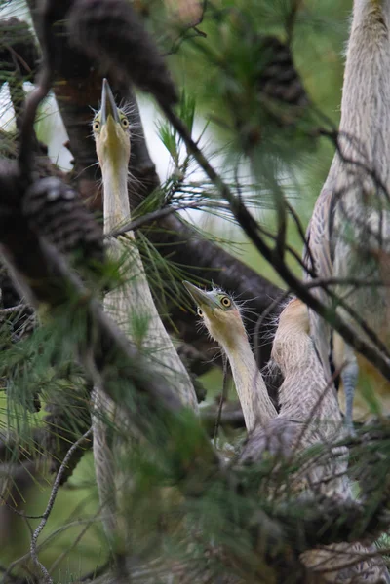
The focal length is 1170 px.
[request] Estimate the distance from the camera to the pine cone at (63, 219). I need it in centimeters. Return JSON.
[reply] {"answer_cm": 102.0}
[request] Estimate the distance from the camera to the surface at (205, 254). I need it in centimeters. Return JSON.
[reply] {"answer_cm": 197.4}
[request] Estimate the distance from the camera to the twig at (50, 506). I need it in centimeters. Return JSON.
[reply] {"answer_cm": 140.1}
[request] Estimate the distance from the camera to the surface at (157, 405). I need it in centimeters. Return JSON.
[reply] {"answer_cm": 101.9}
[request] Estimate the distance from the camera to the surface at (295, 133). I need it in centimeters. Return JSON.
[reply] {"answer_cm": 102.7}
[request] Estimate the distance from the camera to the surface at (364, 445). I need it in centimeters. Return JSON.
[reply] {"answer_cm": 112.6}
